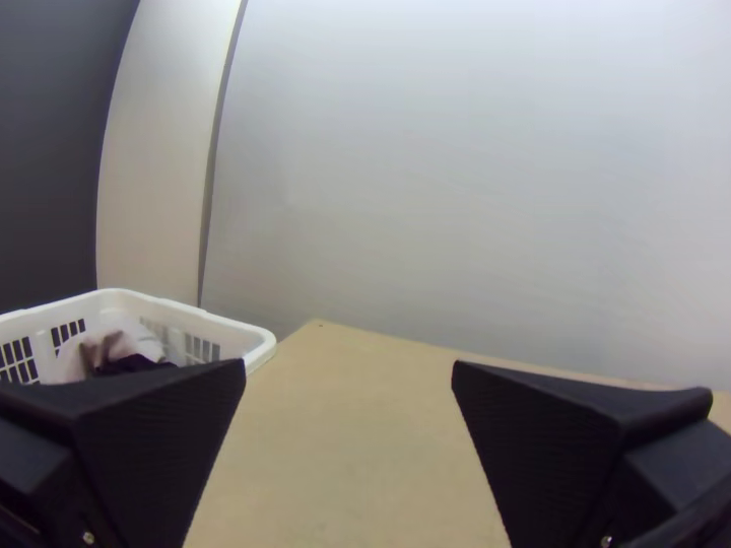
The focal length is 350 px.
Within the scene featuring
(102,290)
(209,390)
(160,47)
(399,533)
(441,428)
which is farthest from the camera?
(160,47)

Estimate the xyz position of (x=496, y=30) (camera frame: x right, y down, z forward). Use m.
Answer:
(0.272, -0.490, 0.546)

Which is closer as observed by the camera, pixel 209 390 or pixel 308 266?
pixel 209 390

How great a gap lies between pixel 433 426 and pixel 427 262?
0.42 meters

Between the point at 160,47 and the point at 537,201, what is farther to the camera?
the point at 160,47

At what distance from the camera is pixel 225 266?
0.80 m

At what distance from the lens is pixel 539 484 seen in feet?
0.20

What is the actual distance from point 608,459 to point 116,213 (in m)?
1.23

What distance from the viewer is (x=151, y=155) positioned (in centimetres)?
82.7

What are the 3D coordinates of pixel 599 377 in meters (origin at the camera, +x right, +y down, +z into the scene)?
(0.497, 0.213, 0.596)

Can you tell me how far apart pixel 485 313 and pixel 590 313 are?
22.6cm

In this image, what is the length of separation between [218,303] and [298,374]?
1.847 ft

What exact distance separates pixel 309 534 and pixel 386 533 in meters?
0.05

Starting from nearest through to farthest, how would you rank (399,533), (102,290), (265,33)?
(399,533) < (102,290) < (265,33)

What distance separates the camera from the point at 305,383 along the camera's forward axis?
337 millimetres

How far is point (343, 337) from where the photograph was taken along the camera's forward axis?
1.514 ft

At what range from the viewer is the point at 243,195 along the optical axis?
759 mm

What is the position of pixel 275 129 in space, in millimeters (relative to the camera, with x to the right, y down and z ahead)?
(-195, -321, 710)

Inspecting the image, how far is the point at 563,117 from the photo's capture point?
549mm

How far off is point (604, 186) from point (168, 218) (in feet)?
3.43

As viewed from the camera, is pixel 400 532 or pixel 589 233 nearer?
pixel 400 532

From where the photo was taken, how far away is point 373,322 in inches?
28.43

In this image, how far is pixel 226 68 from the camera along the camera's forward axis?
71.6cm
